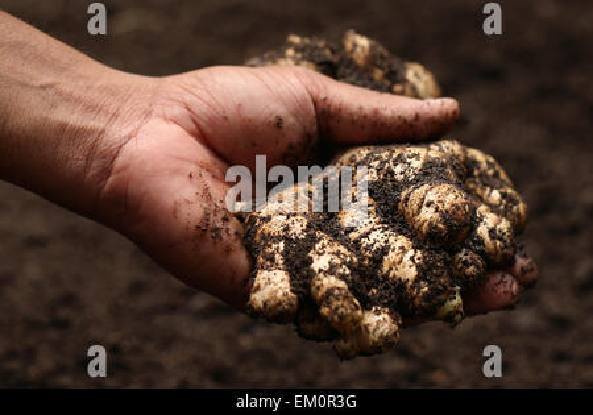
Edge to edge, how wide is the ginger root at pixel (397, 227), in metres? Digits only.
0.11

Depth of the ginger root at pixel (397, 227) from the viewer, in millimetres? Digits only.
354

